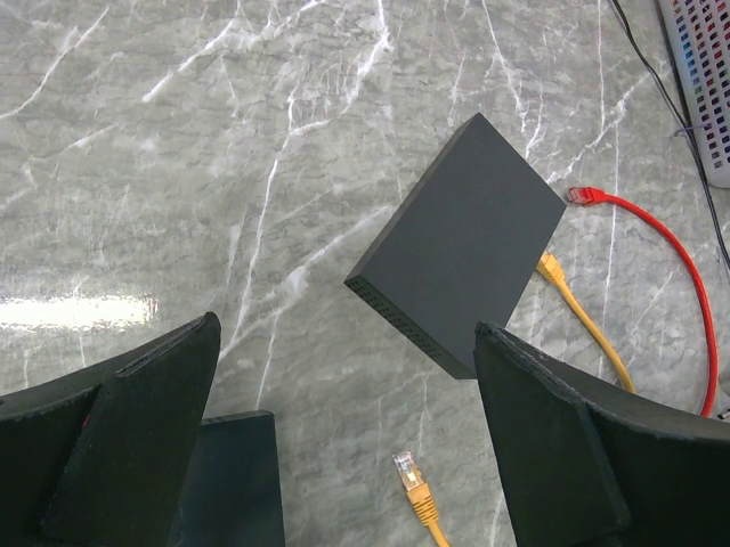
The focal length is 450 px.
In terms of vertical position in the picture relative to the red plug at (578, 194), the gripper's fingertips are further down.
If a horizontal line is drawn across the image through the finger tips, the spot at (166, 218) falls above it.
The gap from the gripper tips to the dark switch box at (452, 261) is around 148 mm.
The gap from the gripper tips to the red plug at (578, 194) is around 298 mm.
